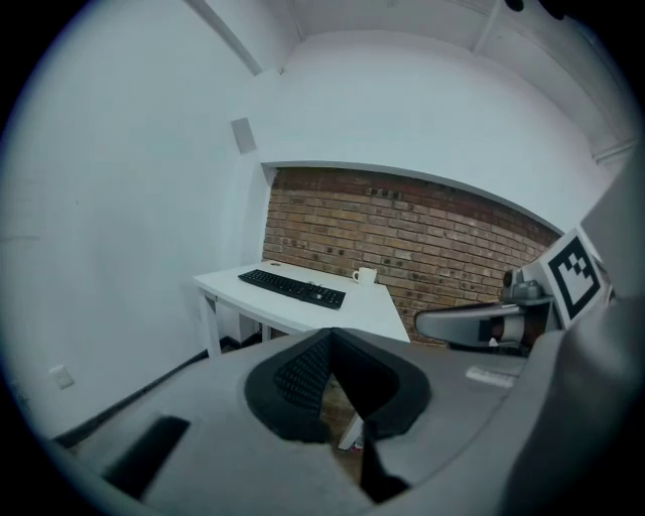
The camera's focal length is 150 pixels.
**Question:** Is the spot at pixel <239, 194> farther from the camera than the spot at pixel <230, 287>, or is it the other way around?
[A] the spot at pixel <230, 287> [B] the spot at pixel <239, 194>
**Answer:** [B] the spot at pixel <239, 194>

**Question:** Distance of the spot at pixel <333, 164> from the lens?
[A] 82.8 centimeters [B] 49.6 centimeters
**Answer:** [A] 82.8 centimeters

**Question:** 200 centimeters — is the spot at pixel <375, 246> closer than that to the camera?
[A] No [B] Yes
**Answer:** [B] Yes

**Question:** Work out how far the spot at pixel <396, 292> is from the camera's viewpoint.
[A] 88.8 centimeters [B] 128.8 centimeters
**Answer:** [A] 88.8 centimeters

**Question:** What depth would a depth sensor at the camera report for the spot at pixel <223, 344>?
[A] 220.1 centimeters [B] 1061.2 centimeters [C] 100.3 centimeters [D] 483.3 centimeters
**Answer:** [C] 100.3 centimeters

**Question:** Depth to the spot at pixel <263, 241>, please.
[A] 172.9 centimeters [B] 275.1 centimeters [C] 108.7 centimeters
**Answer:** [C] 108.7 centimeters

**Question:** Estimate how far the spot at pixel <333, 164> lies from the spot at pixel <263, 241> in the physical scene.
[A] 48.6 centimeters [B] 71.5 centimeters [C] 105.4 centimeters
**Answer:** [B] 71.5 centimeters

